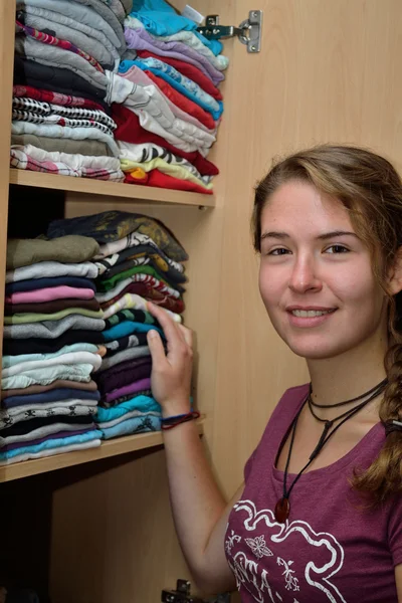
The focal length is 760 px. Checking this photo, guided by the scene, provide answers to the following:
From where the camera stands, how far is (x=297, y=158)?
3.99 feet

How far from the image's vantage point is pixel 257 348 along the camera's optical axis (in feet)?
5.22

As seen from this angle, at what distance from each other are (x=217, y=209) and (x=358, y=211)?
537 millimetres

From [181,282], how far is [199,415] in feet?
0.96

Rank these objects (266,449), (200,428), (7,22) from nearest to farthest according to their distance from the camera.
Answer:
1. (7,22)
2. (266,449)
3. (200,428)

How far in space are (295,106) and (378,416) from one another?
67cm

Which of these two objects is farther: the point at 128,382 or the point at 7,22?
the point at 128,382

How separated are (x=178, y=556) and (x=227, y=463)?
0.24 meters

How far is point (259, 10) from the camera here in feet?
5.08

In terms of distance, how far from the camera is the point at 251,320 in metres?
1.60

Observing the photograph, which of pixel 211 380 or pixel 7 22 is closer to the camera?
pixel 7 22

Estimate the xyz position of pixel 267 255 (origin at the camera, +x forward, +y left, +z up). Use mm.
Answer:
(1250, -110, 75)

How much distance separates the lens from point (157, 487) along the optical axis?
5.65ft

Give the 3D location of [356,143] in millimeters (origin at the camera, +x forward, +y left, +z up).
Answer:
(1438, -293, 299)

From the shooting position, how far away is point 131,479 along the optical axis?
1771 millimetres

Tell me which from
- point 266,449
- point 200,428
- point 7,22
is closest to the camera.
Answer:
point 7,22

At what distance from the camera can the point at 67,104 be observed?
1280 millimetres

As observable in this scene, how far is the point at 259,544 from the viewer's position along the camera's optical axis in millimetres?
1188

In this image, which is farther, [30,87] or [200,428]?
[200,428]

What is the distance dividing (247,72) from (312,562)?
3.22 ft

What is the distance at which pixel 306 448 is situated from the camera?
127 centimetres

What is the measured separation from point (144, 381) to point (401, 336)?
1.78 ft

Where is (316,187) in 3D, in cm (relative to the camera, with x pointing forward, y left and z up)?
(118, -18, 18)
